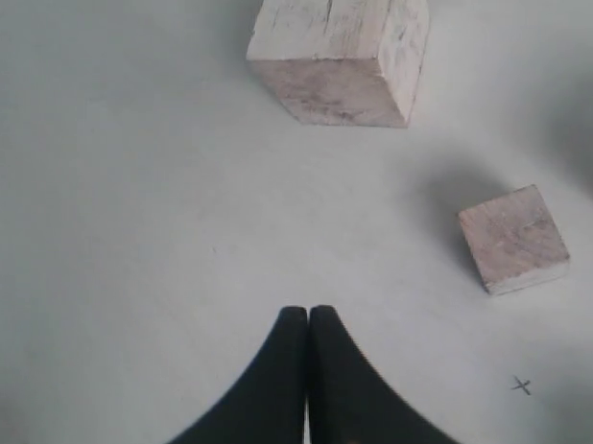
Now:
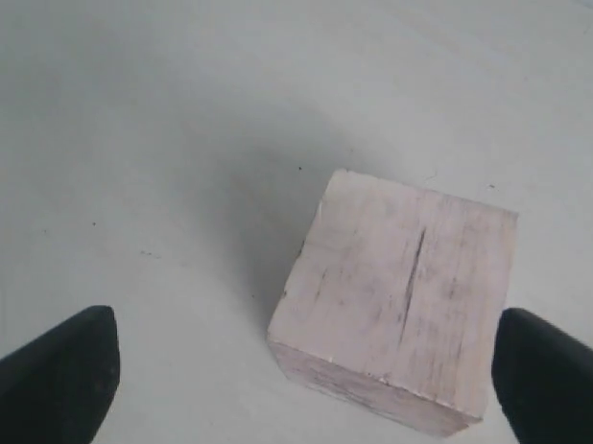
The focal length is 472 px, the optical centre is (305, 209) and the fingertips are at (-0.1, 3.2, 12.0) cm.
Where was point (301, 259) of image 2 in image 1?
[262, 8]
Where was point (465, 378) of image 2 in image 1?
[364, 37]
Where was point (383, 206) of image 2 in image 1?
out of view
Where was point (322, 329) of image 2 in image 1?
[277, 43]
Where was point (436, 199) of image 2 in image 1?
out of view
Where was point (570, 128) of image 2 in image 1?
out of view
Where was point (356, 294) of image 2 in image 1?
[297, 16]
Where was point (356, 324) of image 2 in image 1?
[297, 33]
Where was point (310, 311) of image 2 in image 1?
[269, 36]
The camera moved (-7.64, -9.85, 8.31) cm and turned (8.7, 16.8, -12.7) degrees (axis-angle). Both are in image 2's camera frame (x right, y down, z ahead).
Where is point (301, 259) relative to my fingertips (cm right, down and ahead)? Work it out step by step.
Same point in image 1: (262, 8)
Lens distortion: small
Corrected for the turn = (262, 8) rotated by (-8.7, -16.8, 12.7) degrees = (161, 59)
Parallax in y = 59 - 259 = -200 px
Pixels from centre = 59 - 209 = -150 px
Depth = (focal length * move down - pixels from centre * move ahead) / parallax = (472 * (-9.85) - (-150) * 8.31) / (-200) = (-4649.2 - (-1246.5)) / (-200) = -3402.7 / (-200) = 17.0 cm
Right of the camera = (x - centre x) * depth / focal length = (301 - 305) * 17.0 / 472 = -0.1 cm
Down from the camera = (y - centre y) * depth / focal length = (259 - 209) * 17.0 / 472 = 1.8 cm
From the fingertips = (right, down, depth) - fingertips = (-0.1, 1.8, 17.0) - (-0.1, 3.2, 12.0) = (0.0, -1.4, 5.0) cm
Between the fingers? no
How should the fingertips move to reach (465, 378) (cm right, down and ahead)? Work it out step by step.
Same point in image 1: (364, 37)
Lens distortion: small
Corrected for the turn = (364, 37) rotated by (-8.7, -16.8, 12.7) degrees = (253, 116)
Parallax in y = 116 - 378 = -262 px
Pixels from centre = 116 - 209 = -93 px
Depth = (focal length * move down - pixels from centre * move ahead) / parallax = (472 * (-9.85) - (-93) * 8.31) / (-262) = (-4649.2 - (-772.83)) / (-262) = -3876.37 / (-262) = 14.8 cm
Right of the camera = (x - centre x) * depth / focal length = (465 - 305) * 14.8 / 472 = 5.0 cm
Down from the camera = (y - centre y) * depth / focal length = (378 - 209) * 14.8 / 472 = 5.3 cm
From the fingertips = (right, down, depth) - fingertips = (5.0, 5.3, 14.8) - (-0.1, 3.2, 12.0) = (5.1, 2.1, 2.8) cm
Between the fingers? no
